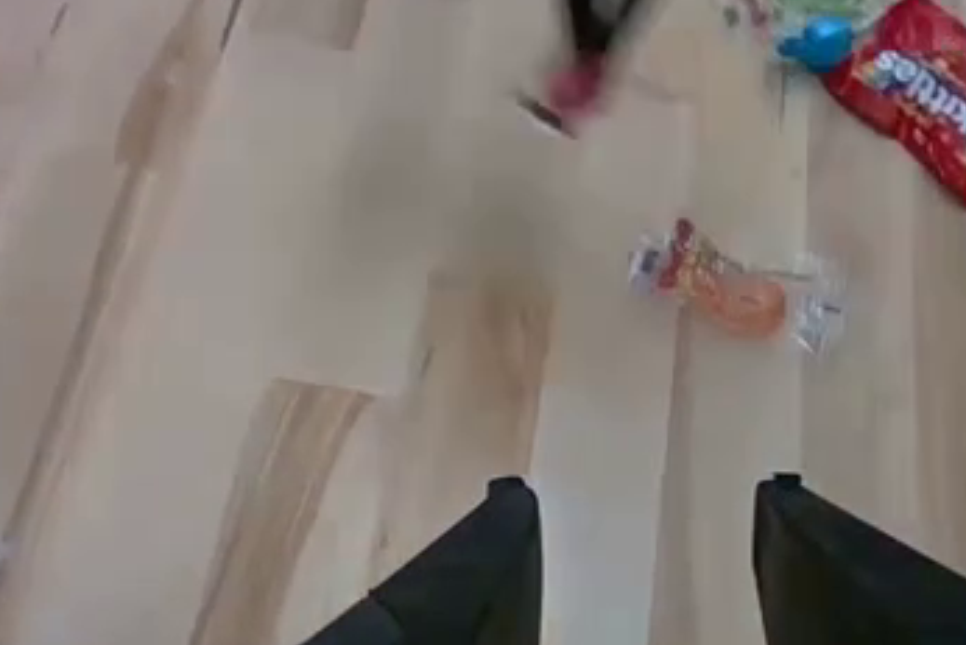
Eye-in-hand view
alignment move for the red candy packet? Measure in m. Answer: right 0.134 m / up 0.036 m
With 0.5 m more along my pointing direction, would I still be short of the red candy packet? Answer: no
